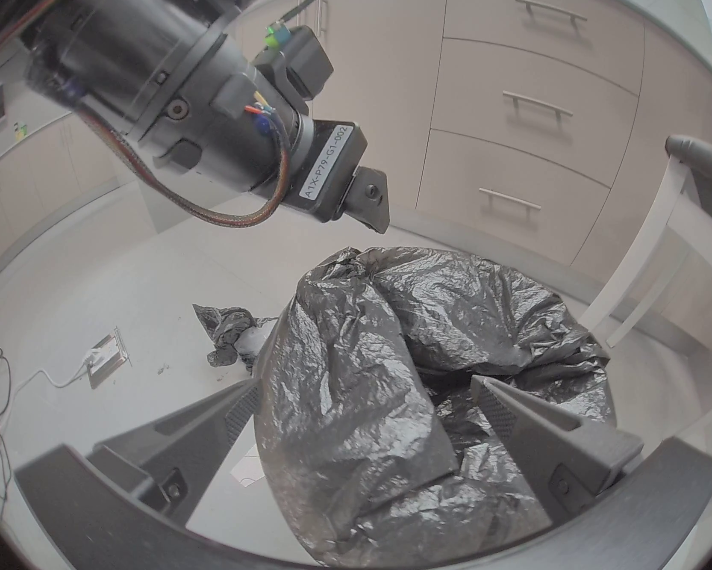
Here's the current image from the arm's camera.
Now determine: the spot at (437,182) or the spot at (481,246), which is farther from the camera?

The spot at (481,246)

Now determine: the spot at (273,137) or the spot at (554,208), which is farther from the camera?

The spot at (554,208)

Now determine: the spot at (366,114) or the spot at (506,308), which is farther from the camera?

The spot at (366,114)

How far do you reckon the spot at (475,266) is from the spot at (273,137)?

~18.6 cm

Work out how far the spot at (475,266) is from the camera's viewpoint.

~18.6 cm

